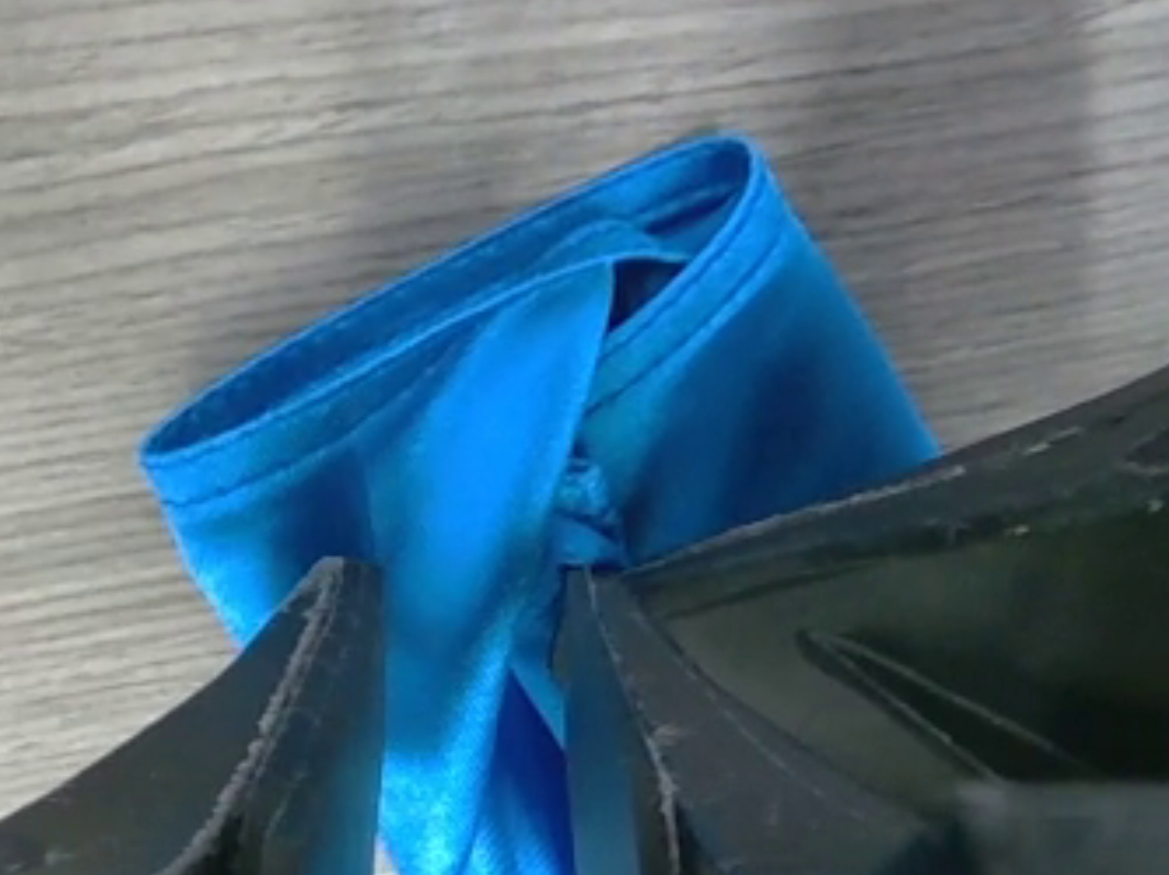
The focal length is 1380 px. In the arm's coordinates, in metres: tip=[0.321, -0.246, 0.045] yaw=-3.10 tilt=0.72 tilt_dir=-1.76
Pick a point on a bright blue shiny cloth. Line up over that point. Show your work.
Bright blue shiny cloth: pixel (631, 376)
Spot straight below the gripper: (461, 592)
Gap right in the picture ~ 0.021 m
Gap up in the picture ~ 0.023 m
Picture right, in the arm's axes = (cos(yaw), sin(yaw)) = (cos(-3.10), sin(-3.10)) = (-0.999, -0.042)
Picture up, in the arm's axes = (-sin(yaw), cos(yaw)) = (0.042, -0.999)
Move = gap right * picture right + gap up * picture up = 0.021 * (-0.999, -0.042) + 0.023 * (0.042, -0.999) = (-0.020, -0.024) m
Goal = tip + move = (0.321, -0.246) + (-0.020, -0.024) = (0.301, -0.270) m
Distance to move = sqrt((-0.020)**2 + (-0.024)**2) = 0.031 m
Lined up before moving (within 0.02 m)? 0.031 >= 0.02, so no
